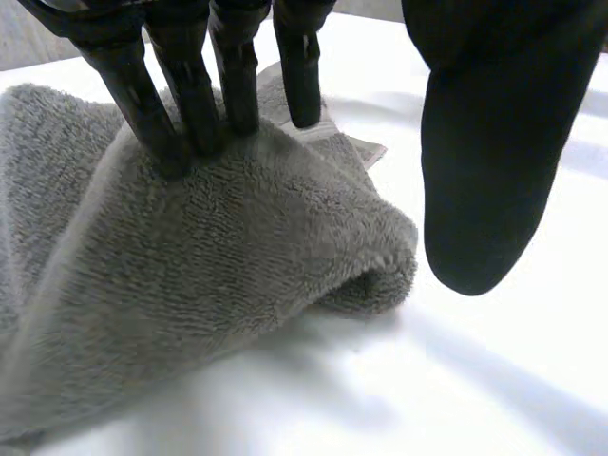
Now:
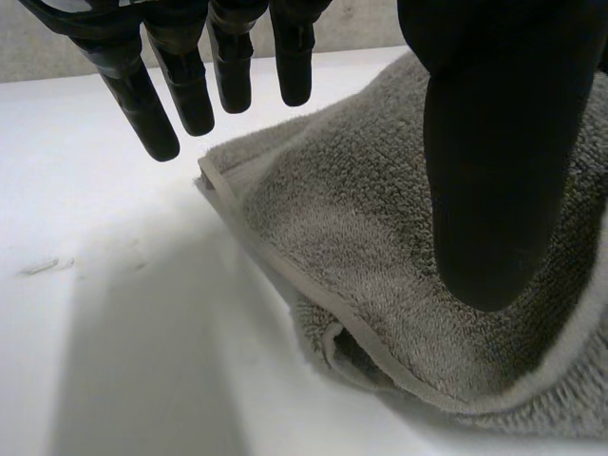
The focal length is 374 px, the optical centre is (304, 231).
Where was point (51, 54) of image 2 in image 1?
out of view
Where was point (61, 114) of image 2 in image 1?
out of view
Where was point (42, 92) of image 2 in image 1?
out of view
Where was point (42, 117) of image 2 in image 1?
out of view
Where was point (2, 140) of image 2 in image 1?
out of view
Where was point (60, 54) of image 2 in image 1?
out of view
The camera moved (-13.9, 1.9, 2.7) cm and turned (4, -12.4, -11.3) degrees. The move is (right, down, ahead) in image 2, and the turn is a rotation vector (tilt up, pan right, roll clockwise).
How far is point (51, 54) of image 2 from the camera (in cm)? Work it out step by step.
Match in image 1: out of view, so can't triangulate
Estimated depth ~ 60.5 cm
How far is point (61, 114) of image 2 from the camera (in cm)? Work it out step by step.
Match in image 1: out of view, so can't triangulate
Estimated depth ~ 45.9 cm
